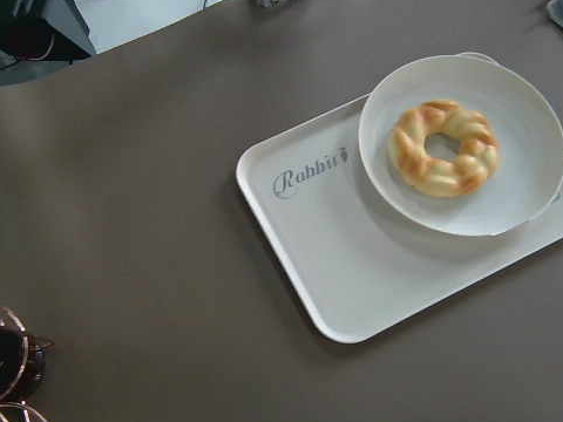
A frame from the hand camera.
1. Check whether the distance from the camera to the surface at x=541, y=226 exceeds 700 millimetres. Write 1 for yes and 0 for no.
0
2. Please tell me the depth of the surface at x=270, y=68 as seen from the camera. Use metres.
Around 0.600 metres.
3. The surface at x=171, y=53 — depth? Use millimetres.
Around 615 millimetres.
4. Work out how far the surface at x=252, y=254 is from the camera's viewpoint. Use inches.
Around 20.5 inches.
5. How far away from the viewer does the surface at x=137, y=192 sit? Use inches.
Around 21.7 inches.
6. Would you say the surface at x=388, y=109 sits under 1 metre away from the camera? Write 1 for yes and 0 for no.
1
